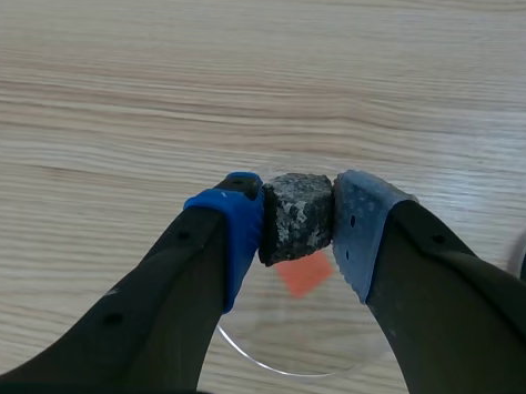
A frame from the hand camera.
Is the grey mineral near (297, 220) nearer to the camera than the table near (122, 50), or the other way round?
the grey mineral
